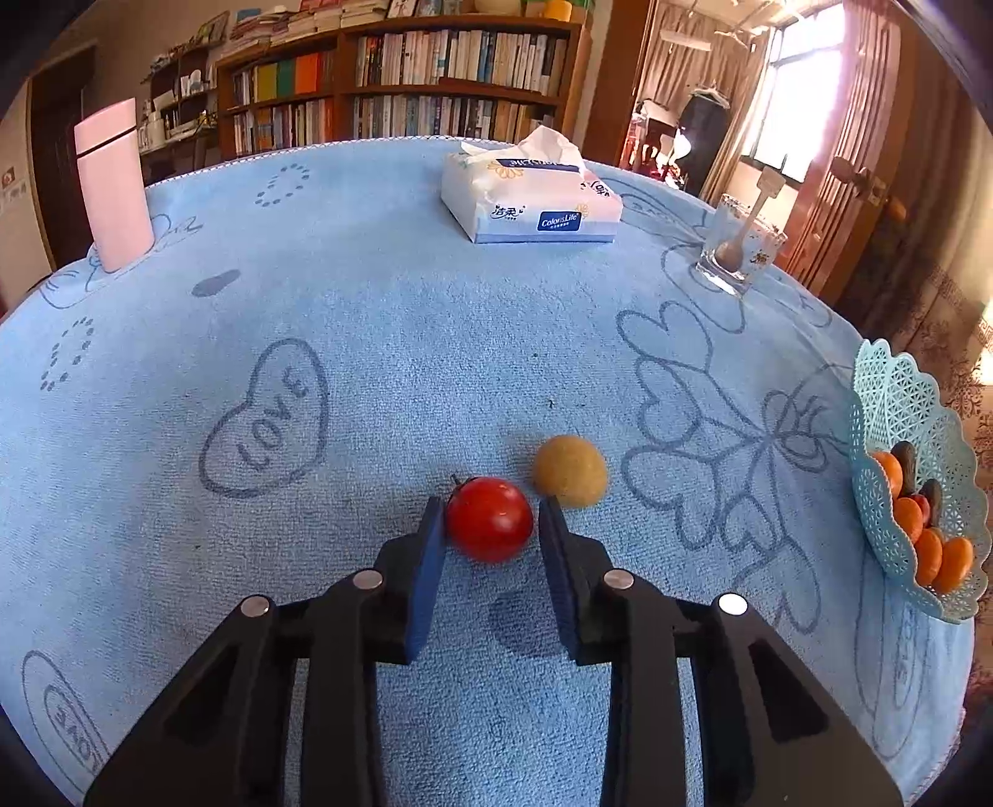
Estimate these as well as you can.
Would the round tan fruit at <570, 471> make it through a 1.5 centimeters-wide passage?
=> no
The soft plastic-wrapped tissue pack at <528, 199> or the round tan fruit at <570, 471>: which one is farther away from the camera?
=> the soft plastic-wrapped tissue pack
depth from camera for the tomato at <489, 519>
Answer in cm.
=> approximately 10.9 centimeters
